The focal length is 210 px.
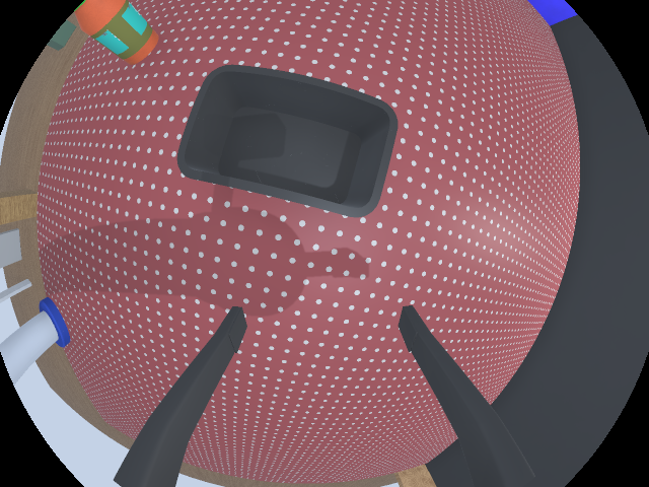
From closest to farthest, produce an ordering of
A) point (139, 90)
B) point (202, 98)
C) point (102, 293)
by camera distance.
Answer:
1. point (202, 98)
2. point (139, 90)
3. point (102, 293)

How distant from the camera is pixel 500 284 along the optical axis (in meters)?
0.205

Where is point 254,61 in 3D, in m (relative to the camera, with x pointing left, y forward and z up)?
(0.058, 0.123, 0.149)

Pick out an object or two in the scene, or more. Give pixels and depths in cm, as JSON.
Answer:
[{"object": "bin", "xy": [289, 139], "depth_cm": 14.0}]

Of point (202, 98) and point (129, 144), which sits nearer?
point (202, 98)

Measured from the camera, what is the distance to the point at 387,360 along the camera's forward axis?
0.657 ft

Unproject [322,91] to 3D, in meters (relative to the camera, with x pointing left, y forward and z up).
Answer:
(0.001, 0.093, 0.080)

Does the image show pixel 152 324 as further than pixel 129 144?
Yes

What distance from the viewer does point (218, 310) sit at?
16.3 centimetres

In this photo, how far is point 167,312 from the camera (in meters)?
0.157

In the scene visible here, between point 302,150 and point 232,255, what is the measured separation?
0.095m

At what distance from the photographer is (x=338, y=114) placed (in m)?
0.118

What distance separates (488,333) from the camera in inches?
8.78

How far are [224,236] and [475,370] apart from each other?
1.302 ft

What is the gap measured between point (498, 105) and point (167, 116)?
347 mm

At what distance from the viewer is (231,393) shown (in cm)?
18.6

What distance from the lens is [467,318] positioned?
20.6 cm

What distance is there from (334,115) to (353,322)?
0.167m
